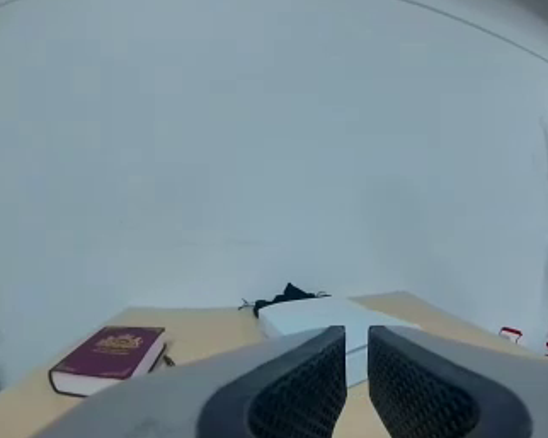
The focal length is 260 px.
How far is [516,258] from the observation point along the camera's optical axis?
897mm

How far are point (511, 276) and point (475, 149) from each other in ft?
2.209

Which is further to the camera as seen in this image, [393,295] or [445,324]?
[393,295]

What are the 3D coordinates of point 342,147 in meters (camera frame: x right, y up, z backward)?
(0.240, 0.259, -0.877)

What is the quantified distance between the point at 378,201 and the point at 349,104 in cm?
38.6

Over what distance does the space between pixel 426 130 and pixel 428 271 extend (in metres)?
0.590

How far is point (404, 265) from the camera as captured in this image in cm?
88.3

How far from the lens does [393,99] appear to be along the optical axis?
0.882 metres

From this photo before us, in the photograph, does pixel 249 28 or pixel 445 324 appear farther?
pixel 249 28

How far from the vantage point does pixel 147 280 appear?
86.2 cm

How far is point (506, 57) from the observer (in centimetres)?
90.0

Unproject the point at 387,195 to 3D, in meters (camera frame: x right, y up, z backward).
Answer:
(0.414, 0.087, -0.881)

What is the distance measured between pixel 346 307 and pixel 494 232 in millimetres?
876

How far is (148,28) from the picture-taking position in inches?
33.95

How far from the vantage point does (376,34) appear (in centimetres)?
88.2

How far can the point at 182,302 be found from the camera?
0.866m

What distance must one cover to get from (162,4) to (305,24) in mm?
594

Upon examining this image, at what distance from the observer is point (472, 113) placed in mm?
890

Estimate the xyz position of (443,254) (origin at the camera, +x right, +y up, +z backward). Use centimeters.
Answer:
(67.3, -15.8, -88.6)

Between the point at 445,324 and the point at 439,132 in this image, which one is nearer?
the point at 445,324

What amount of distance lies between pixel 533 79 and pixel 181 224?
201.8cm
